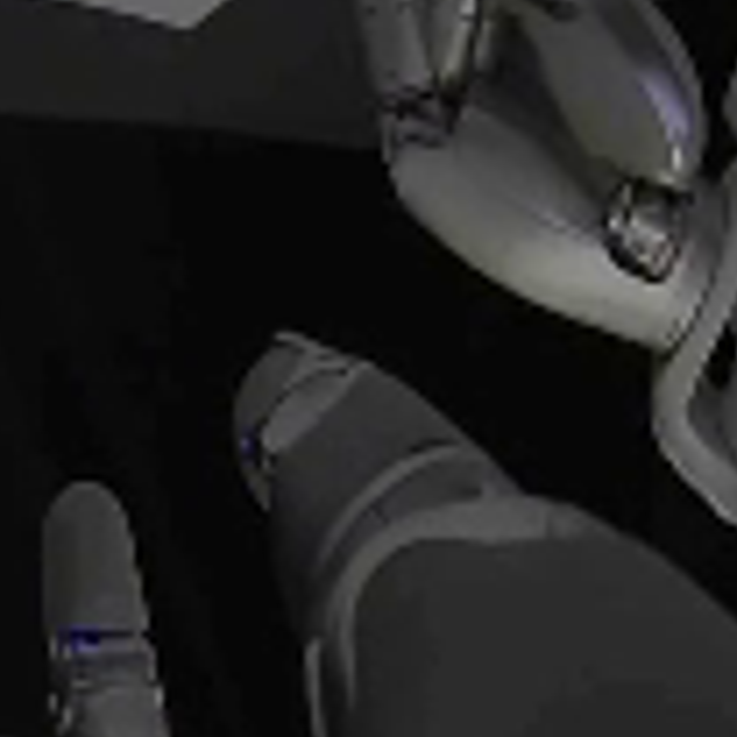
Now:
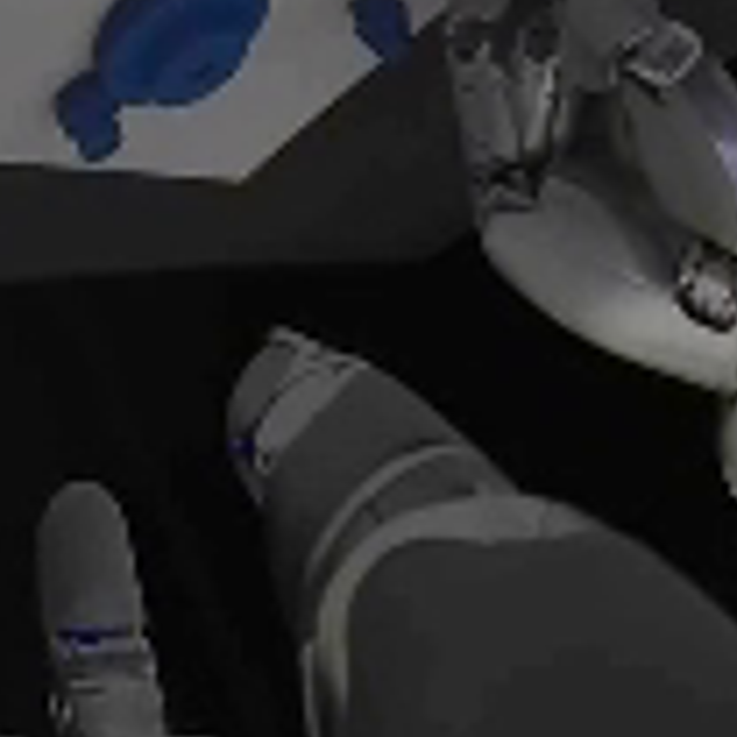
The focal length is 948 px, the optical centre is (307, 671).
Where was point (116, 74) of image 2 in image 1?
out of view
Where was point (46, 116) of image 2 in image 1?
out of view
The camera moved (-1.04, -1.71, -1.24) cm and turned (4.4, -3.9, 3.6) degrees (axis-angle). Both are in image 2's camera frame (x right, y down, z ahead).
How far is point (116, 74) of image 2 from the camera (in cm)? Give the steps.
In image 1: out of view, so can't triangulate
Depth by eye ≈ 28.3 cm
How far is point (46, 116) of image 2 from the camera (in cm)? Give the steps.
In image 1: out of view, so can't triangulate
Depth by eye ≈ 31.1 cm
